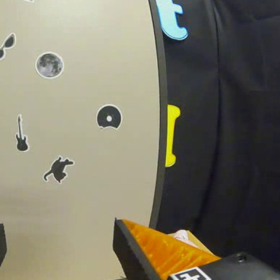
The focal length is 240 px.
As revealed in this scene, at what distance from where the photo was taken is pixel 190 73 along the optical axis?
105.5 centimetres

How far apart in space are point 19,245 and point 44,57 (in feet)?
1.331

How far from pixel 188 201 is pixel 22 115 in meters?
0.990

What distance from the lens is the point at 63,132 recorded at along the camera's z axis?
372 millimetres

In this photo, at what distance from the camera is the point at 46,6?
1.078 ft

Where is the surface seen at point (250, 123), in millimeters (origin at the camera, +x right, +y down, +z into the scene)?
(511, -72, 998)

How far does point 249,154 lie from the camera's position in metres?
1.007

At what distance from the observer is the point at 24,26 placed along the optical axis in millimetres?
324

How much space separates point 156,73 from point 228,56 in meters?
0.827

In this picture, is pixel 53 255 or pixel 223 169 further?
pixel 223 169

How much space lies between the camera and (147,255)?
116 millimetres

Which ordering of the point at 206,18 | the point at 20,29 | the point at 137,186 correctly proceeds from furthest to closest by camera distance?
the point at 206,18, the point at 137,186, the point at 20,29

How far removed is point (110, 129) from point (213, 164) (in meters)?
0.881

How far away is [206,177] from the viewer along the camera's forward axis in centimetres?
114.1

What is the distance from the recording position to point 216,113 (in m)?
1.104

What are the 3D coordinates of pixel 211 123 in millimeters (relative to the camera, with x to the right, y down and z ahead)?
(345, -79, 1105)

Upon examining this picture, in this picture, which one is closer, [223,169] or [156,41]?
[156,41]
